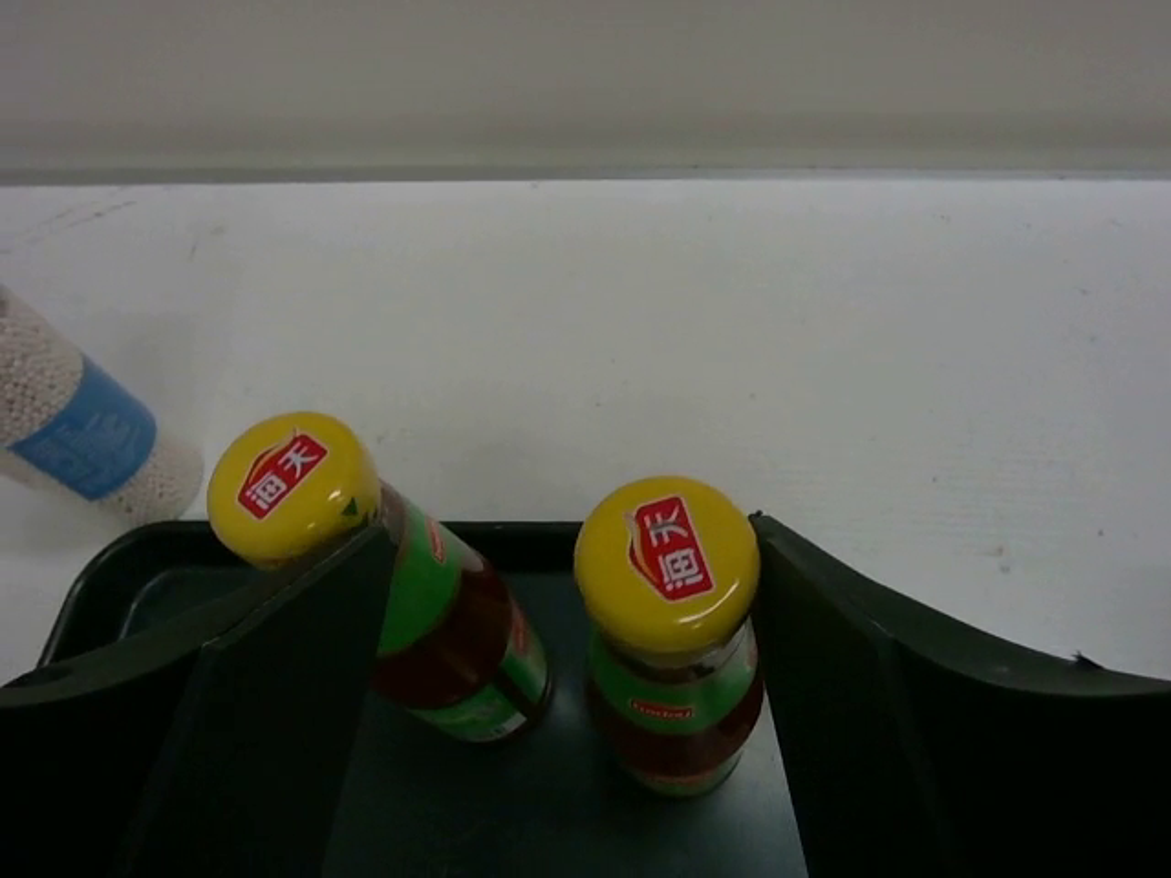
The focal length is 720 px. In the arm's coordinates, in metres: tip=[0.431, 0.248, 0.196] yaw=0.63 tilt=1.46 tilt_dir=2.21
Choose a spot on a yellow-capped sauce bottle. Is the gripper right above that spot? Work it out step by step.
Yellow-capped sauce bottle: pixel (461, 663)
Where the gripper would land: (631, 725)
Gap right in the image ≈ -0.040 m
Gap up in the image ≈ -0.004 m
Image right, in the arm's axes = (cos(yaw), sin(yaw)) = (cos(0.63), sin(0.63)) = (0.808, 0.589)
Image up, in the arm's axes = (-sin(yaw), cos(yaw)) = (-0.589, 0.808)
Move = gap right * image right + gap up * image up = -0.040 * (0.808, 0.589) + (-0.004) * (-0.589, 0.808) = (-0.030, -0.027) m
New position = tip + move = (0.431, 0.248) + (-0.030, -0.027) = (0.401, 0.221) m
Distance to move = sqrt((-0.030)^2 + (-0.027)^2) = 0.040 m
Lined up (within 0.02 m)? 0.040 >= 0.02, so no
